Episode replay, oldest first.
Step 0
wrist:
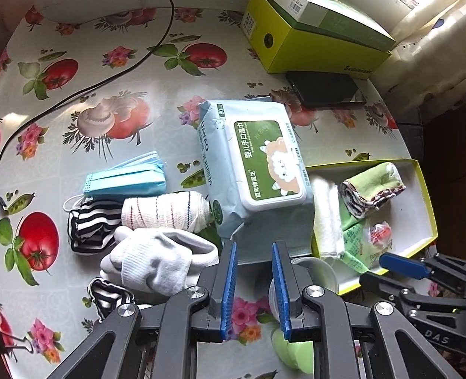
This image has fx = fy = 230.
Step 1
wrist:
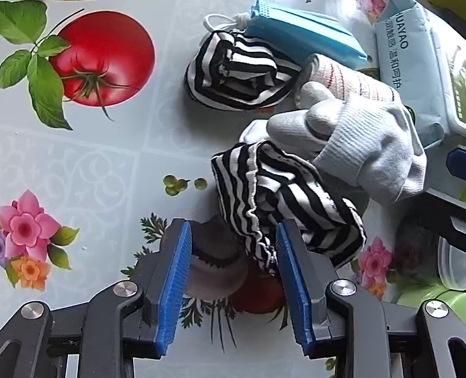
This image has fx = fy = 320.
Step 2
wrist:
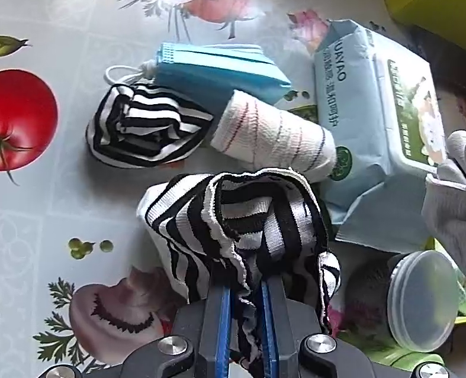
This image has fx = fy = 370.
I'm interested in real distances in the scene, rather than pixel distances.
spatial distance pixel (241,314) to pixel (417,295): 0.154 meters.
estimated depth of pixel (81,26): 0.220 meters.
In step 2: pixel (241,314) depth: 0.109 meters.
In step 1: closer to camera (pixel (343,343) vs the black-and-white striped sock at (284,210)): Pixel (343,343).
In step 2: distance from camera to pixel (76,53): 0.215 meters.
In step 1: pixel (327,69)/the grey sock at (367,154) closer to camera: The grey sock at (367,154).
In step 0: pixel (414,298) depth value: 0.118 meters.
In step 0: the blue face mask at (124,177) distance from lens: 0.200 meters.
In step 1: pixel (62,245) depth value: 0.160 meters.
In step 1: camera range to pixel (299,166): 0.161 meters.
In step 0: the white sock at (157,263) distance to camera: 0.155 meters.
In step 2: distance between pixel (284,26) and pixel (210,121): 0.133 meters.
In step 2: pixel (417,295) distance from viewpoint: 0.206 meters.
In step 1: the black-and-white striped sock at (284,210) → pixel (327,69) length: 0.093 meters.
